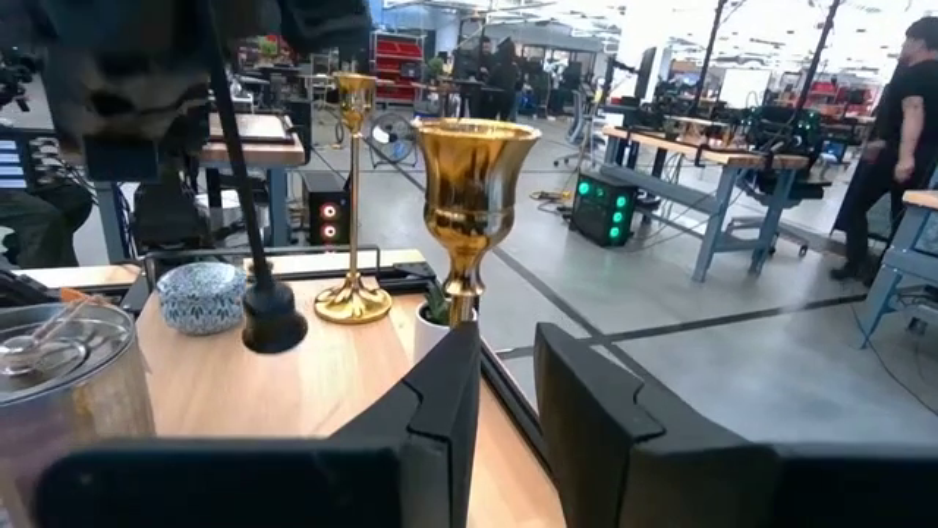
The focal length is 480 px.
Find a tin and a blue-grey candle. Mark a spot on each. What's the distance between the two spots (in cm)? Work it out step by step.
Tin: at (60, 365), depth ≈ 18.0 cm
Blue-grey candle: at (204, 294), depth ≈ 34.5 cm
Offset across the image ≈ 4.0 cm
Depth offset = 34.5 - 18.0 = 16.5 cm
Total distance = √(offset across the image² + depth offset²) = √(4.0² + 16.5²) = 17.0 cm
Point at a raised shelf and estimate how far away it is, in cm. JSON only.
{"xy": [220, 389], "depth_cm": 30.5}
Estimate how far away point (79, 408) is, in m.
0.177
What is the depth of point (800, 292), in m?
3.093
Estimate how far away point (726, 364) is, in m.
2.236
